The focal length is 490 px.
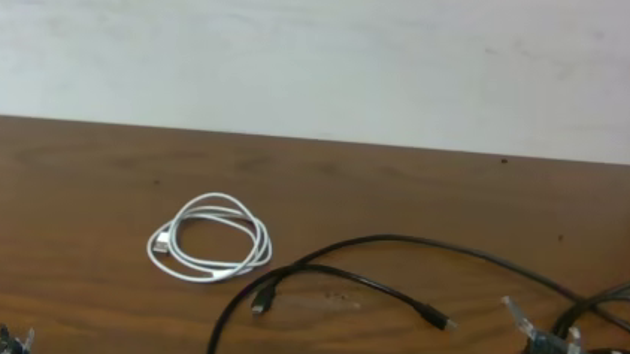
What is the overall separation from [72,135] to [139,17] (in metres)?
0.16

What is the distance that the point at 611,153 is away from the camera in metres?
0.69

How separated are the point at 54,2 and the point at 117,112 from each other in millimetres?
138

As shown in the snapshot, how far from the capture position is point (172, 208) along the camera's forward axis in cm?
44.3

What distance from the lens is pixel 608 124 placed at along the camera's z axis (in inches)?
26.32

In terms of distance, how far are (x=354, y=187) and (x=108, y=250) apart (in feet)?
0.87

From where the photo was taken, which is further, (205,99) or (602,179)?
(602,179)

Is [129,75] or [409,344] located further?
[129,75]

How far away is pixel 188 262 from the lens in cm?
37.4

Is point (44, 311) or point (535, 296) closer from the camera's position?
point (44, 311)

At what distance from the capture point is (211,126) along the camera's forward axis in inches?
23.82

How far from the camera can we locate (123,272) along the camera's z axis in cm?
35.4

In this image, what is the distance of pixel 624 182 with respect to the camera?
0.64 m

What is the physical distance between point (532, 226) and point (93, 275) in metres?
0.42

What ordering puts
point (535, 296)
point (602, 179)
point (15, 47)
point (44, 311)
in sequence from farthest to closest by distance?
point (602, 179) > point (15, 47) > point (535, 296) > point (44, 311)

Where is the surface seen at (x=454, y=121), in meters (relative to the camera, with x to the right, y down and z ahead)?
(0.175, -0.069, 0.641)

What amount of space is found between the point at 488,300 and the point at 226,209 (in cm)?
23.7

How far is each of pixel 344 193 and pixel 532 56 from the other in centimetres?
29.8

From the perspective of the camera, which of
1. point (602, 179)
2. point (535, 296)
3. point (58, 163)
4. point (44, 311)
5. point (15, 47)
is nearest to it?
point (44, 311)

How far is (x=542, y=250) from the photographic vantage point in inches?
18.59

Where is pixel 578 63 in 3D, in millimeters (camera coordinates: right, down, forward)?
(318, -137, 629)

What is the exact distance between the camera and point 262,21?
555 millimetres

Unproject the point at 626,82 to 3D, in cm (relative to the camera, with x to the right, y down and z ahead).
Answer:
(38.4, -11.6, 64.8)
